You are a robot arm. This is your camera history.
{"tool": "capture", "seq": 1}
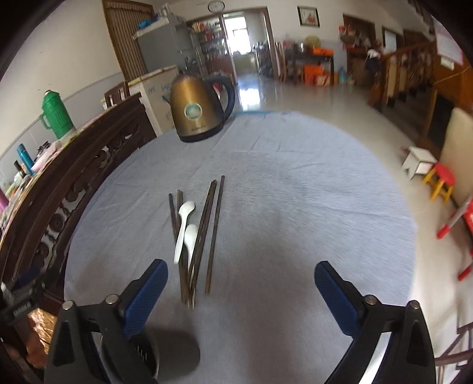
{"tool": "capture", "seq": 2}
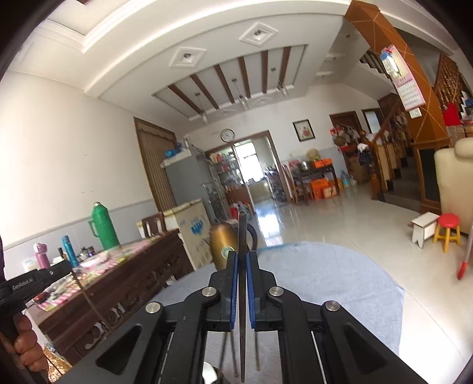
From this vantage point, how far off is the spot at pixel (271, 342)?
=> approx. 0.32 metres
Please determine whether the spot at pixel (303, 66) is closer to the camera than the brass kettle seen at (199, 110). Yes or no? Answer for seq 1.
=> no
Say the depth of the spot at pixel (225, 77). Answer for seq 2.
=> approx. 2.60 metres
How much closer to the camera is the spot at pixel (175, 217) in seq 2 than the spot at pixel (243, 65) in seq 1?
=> 1.69 metres
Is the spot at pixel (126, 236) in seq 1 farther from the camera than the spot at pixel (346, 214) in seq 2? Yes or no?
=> no
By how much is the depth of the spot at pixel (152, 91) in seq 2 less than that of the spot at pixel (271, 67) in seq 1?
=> 1.31 metres
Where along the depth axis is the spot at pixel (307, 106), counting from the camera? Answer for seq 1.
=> approx. 2.10 metres
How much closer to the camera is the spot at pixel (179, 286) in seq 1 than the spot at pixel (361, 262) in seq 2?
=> 0.22 metres
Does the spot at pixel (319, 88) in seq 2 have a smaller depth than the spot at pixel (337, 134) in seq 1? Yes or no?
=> no
